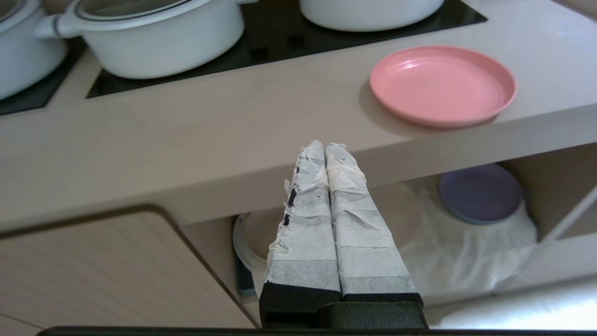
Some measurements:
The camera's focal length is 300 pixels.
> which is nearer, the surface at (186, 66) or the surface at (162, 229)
surface at (162, 229)
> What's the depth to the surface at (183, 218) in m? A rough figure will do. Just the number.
0.47
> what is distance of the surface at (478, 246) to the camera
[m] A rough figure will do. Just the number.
0.76
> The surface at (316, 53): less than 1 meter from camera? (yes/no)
yes
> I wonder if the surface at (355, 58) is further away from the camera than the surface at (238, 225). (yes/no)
no
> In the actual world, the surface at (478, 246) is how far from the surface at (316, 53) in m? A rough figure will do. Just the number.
0.62
